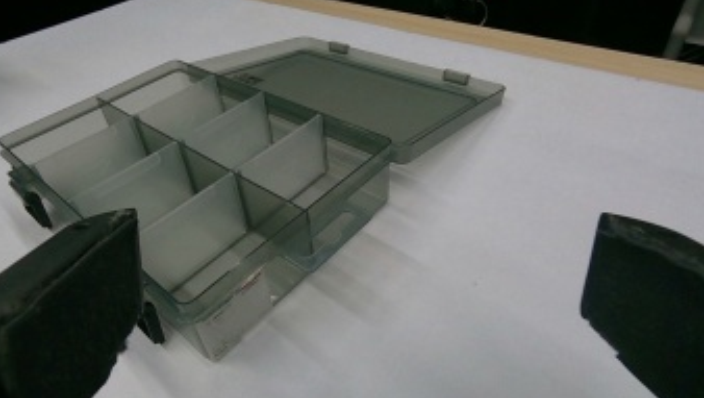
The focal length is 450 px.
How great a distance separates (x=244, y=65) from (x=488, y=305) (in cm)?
27.0

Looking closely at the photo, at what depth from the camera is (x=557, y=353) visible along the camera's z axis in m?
0.183

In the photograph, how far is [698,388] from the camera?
0.069 meters

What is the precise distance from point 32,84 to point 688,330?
0.512 m

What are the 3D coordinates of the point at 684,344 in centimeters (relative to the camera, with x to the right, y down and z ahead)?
(4.8, 2.1, 7.0)

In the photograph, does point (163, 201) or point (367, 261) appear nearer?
point (367, 261)

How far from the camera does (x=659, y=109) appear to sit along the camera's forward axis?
30.7 cm

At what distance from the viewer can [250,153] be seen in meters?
0.288

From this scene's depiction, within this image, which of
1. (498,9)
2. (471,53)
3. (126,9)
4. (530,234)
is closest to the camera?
(530,234)

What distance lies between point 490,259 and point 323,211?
8.4cm

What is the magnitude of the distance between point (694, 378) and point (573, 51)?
407 mm

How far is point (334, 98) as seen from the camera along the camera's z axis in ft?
1.118

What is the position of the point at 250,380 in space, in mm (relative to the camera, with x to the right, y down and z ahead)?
(-40, 72, 179)

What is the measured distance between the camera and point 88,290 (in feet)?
0.218

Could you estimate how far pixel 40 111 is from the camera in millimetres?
368

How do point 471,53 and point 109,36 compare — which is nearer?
point 471,53

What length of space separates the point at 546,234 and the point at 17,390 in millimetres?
225

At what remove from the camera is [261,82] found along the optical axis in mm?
346

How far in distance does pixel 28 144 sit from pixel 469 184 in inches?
10.56

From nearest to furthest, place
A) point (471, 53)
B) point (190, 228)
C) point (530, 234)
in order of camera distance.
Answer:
point (190, 228)
point (530, 234)
point (471, 53)

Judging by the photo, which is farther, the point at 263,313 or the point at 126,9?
the point at 126,9

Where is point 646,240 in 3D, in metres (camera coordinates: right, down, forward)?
(0.047, 0.007, 0.075)

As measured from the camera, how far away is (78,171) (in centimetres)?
24.9
